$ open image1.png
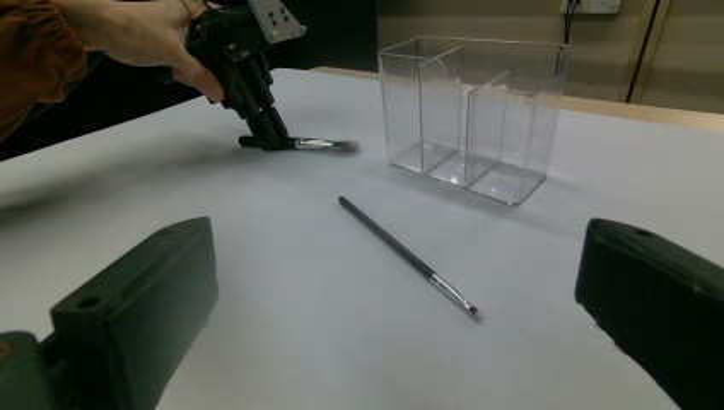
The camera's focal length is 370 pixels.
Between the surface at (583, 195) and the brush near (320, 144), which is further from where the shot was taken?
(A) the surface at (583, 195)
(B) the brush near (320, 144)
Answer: (B)
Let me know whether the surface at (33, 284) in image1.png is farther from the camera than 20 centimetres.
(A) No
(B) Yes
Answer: (B)
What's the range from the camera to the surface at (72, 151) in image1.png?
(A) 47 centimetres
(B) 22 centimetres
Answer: (A)
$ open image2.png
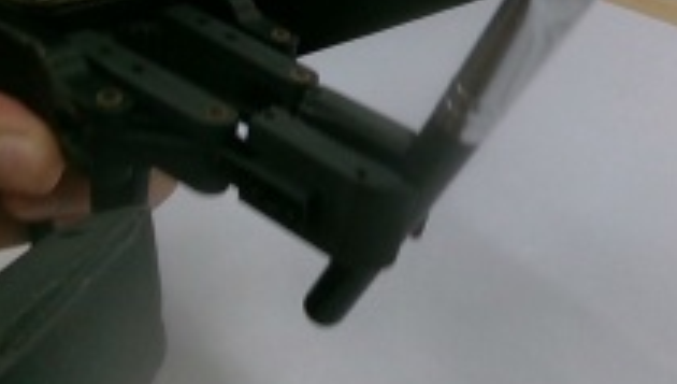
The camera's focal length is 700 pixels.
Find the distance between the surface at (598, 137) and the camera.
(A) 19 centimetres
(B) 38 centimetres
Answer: (B)
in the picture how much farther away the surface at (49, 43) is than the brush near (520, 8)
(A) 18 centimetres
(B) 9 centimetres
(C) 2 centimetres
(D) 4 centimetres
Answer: (D)
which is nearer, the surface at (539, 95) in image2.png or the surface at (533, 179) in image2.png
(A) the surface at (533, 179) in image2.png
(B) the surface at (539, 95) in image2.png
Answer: (A)
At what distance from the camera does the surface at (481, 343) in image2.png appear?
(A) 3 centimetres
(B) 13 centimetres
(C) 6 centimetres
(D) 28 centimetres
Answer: (D)
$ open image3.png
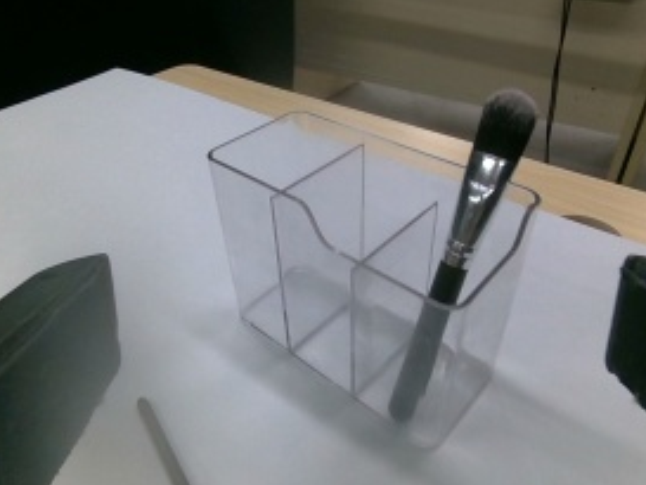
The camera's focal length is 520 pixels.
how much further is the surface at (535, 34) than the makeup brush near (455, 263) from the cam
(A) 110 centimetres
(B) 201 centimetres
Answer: (A)
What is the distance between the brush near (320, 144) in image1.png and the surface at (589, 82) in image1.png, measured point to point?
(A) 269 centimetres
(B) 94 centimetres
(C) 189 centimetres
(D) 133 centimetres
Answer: (D)
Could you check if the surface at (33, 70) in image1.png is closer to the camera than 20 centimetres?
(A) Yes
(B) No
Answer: (B)
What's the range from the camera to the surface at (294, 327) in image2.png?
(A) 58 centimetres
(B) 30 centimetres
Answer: (B)
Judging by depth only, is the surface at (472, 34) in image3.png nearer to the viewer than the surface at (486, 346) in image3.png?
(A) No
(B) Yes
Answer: (A)
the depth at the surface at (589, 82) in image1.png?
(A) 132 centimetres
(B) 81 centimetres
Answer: (A)
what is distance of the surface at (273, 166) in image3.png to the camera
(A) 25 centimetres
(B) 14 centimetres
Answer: (A)
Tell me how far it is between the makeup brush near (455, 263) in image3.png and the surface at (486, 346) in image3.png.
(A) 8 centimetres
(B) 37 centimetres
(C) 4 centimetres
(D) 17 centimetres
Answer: (C)
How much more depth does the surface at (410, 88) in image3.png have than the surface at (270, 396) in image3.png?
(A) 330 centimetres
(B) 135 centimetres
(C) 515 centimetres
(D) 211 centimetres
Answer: (B)
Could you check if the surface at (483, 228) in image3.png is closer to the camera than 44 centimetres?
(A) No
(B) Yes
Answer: (B)
